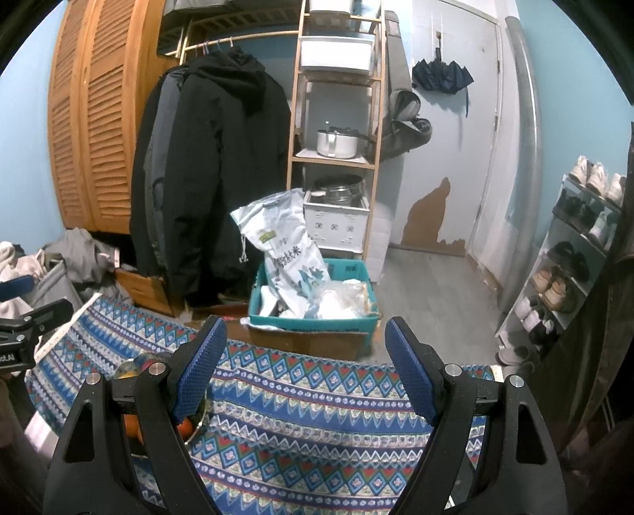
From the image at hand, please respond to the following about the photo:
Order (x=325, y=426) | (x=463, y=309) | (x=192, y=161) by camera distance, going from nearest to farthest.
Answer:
(x=325, y=426)
(x=192, y=161)
(x=463, y=309)

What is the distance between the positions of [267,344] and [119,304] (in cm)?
45.8

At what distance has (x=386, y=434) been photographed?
0.346 meters

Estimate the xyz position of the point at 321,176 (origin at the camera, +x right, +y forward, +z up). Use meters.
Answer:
(0.066, 1.041, 0.353)

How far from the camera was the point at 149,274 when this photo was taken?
0.734 m

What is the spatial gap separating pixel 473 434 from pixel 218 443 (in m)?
0.476

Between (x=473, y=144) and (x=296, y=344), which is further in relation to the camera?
(x=473, y=144)

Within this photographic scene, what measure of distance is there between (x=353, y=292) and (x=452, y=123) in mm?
1406

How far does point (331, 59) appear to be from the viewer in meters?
0.553

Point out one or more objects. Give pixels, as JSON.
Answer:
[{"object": "orange", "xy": [184, 428]}]

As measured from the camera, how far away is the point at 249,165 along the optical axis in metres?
0.670

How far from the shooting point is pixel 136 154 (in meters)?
0.596

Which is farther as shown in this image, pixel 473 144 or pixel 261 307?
pixel 473 144

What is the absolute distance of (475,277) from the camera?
4.683 ft

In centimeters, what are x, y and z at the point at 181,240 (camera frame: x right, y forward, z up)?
(-35.5, 63.0, 4.6)

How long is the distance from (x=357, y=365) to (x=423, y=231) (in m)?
1.455

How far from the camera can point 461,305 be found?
3.878 ft

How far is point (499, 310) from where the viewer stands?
1.127m
